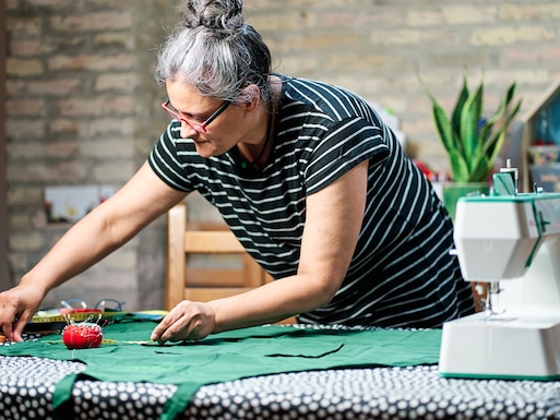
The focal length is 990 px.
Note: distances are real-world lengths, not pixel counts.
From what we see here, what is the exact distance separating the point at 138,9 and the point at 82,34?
0.88ft

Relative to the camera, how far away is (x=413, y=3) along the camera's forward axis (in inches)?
172

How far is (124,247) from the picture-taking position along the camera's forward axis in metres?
4.27

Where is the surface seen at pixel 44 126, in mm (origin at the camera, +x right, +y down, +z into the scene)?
(-1048, -373, 4404)

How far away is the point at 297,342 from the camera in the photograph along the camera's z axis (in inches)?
73.0

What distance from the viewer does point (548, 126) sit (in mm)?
4262

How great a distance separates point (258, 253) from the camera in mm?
2256

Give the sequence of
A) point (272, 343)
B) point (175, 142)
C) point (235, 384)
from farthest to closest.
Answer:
point (175, 142) > point (272, 343) > point (235, 384)

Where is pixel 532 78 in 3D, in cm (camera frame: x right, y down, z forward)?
(109, -57, 428)

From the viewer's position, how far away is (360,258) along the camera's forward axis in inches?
84.9

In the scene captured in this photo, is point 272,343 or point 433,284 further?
point 433,284

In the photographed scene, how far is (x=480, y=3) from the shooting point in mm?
4318

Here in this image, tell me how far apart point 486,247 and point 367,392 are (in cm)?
31

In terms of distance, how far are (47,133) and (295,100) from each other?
8.47ft

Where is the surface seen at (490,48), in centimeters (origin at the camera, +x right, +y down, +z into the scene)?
(92, -70, 433)

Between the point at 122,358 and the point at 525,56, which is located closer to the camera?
the point at 122,358

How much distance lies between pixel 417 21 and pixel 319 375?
309cm

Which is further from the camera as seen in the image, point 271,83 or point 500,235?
point 271,83

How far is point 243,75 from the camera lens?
1.93 m

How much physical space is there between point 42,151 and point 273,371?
10.1 feet

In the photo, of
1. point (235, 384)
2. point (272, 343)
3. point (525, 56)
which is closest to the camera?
point (235, 384)

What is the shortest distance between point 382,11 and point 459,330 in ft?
10.1

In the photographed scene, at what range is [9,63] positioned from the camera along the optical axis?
4.40 metres
